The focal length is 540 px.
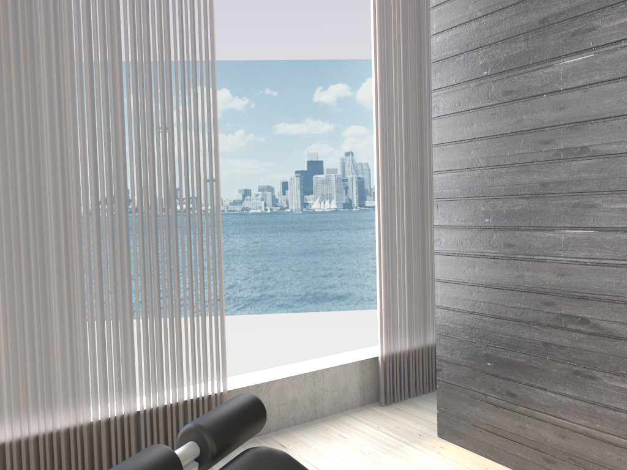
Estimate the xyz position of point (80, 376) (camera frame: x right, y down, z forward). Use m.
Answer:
(-0.93, 0.57, 2.17)

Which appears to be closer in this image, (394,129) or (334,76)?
(394,129)

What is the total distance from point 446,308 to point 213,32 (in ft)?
5.36

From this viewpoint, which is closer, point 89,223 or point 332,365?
point 89,223

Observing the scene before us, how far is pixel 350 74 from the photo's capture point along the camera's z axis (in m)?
31.6

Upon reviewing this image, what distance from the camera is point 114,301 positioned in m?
2.19

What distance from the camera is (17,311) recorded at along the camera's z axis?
78.5 inches

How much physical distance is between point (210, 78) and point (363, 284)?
585 inches

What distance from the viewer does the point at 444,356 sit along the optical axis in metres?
2.54

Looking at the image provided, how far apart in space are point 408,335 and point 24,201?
2090mm

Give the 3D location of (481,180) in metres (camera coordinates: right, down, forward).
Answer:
(0.72, -0.23, 2.32)

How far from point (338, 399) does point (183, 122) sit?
166 centimetres

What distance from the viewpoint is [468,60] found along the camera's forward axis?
2346 mm

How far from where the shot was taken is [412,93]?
3087mm

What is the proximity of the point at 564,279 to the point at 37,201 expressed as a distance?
1.99m

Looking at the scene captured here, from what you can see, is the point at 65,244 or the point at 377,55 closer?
the point at 65,244

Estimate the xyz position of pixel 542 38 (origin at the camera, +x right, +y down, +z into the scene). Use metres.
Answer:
(0.87, -0.75, 2.06)

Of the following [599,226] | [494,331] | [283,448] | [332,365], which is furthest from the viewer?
[332,365]

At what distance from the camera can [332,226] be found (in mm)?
31898

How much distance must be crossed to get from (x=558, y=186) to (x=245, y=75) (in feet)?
101

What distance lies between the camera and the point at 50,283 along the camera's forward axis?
2076 millimetres

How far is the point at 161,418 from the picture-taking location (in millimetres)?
2308

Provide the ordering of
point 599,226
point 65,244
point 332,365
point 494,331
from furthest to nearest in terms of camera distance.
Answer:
point 332,365, point 494,331, point 65,244, point 599,226
